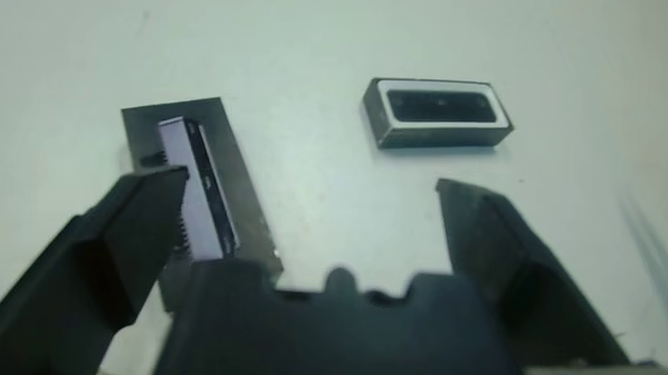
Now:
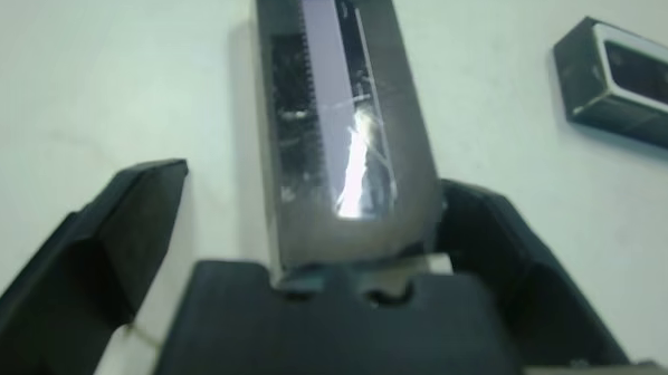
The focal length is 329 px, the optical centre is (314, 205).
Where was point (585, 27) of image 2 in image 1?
[373, 85]
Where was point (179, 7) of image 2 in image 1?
[74, 141]
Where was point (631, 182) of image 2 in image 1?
[433, 178]
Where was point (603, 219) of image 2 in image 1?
[416, 209]
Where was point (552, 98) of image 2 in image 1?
[366, 136]
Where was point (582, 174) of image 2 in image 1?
[395, 183]
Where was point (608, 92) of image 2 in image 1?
[390, 128]
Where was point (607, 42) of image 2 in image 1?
[389, 92]
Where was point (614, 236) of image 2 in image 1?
[425, 219]
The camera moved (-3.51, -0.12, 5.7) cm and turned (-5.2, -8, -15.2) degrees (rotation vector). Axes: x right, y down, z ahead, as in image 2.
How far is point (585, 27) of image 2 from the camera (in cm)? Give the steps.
In image 1: (373, 85)
Lens distortion: small
With the camera's turn undone = (373, 85) rotated by (5.2, 8, 15.2) degrees = (461, 72)
Shift in x = 461 - 585 = -124 px
Pixels from centre = 461 - 314 = 147 px
Depth = (focal length * move right - pixels from centre * move ahead) / shift = (329 * (-3.51) - 147 * 5.7) / (-124) = (-1154.79 - 837.9) / (-124) = -1992.69 / (-124) = 16.1 cm
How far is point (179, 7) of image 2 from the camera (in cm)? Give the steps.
In image 1: (74, 141)
Lens distortion: small
With the camera's turn undone = (74, 141) rotated by (5.2, 8, 15.2) degrees = (159, 64)
Shift in y = 64 - 7 = 57 px
Pixels from centre = 64 - 205 = -141 px
Depth = (focal length * move down - pixels from centre * move ahead) / shift = (329 * (-0.12) - (-141) * 5.7) / 57 = (-39.48 - (-803.7)) / 57 = 764.22 / 57 = 13.4 cm
